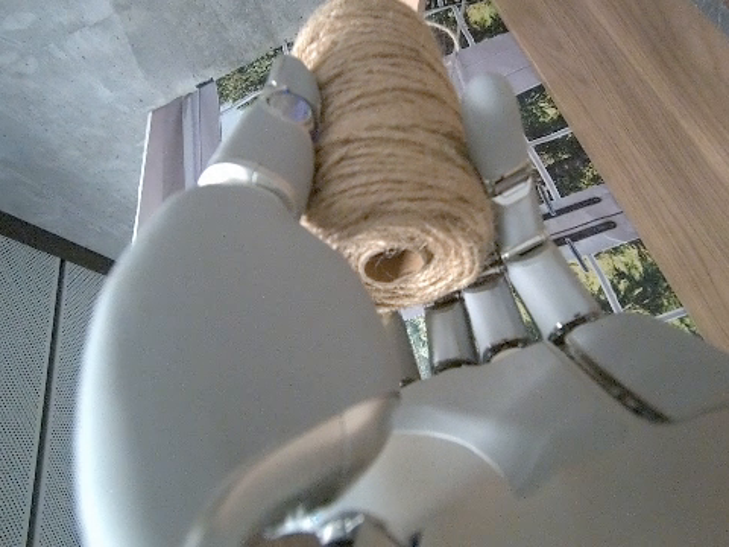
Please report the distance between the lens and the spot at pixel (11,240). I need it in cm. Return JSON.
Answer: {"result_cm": 121.2}
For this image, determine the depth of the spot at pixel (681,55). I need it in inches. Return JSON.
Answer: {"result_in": 13.6}
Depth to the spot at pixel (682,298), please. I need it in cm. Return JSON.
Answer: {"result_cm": 44.0}
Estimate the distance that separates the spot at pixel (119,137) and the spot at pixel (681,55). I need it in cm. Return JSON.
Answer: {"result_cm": 131.6}
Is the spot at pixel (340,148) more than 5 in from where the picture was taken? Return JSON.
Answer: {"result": false}
